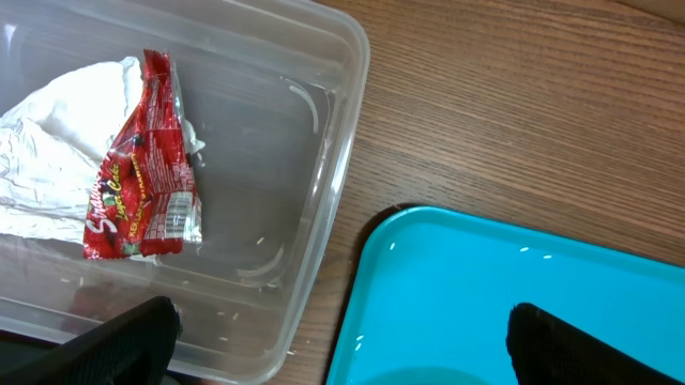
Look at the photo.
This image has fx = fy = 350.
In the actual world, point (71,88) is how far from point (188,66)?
3.0 in.

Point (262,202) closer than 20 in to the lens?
Yes.

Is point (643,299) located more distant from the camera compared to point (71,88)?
Yes.

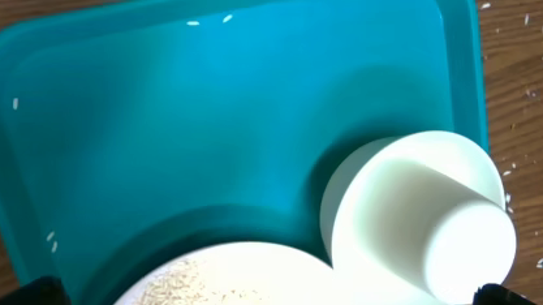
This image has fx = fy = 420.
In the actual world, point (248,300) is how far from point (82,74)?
6.6 in.

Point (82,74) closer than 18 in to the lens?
Yes.

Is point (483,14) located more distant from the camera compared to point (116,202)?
Yes.

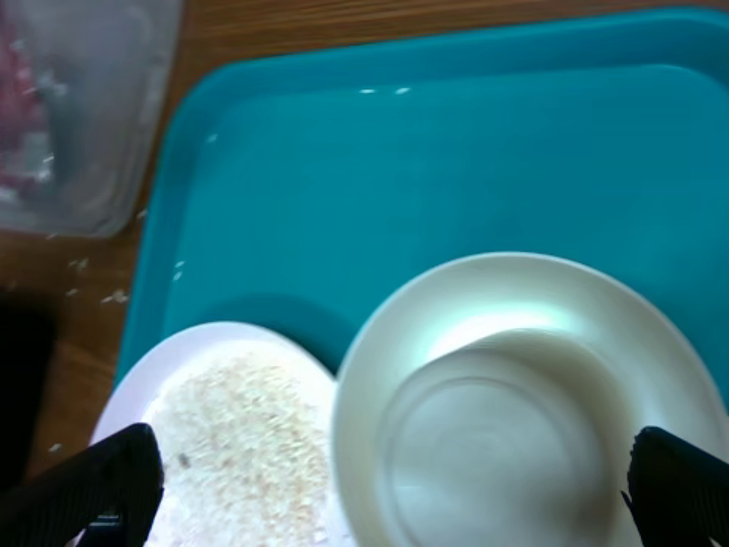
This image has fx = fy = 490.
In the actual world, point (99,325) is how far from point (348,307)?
7.3 in.

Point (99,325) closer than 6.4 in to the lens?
No.

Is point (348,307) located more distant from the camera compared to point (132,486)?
Yes.

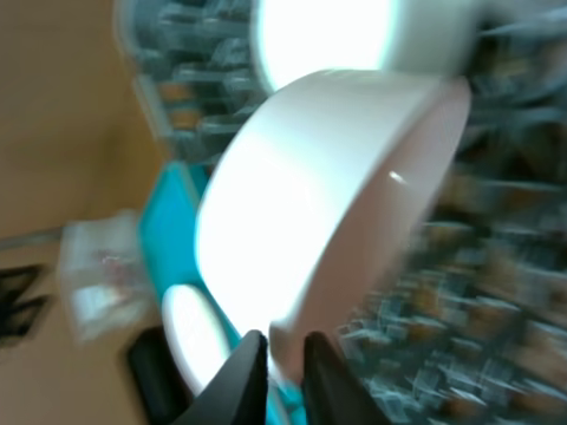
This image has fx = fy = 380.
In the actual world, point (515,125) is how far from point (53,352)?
45.0 in.

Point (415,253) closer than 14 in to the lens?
Yes.

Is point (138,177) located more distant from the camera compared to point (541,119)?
Yes.

